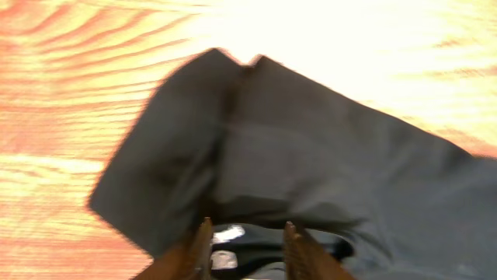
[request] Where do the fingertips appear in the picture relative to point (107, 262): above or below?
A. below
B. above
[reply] B
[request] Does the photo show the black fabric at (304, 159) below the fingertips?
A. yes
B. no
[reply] B
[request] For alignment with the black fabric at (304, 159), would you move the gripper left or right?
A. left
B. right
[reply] B
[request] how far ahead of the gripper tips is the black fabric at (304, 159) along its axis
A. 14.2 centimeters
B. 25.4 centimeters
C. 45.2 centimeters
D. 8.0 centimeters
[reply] D
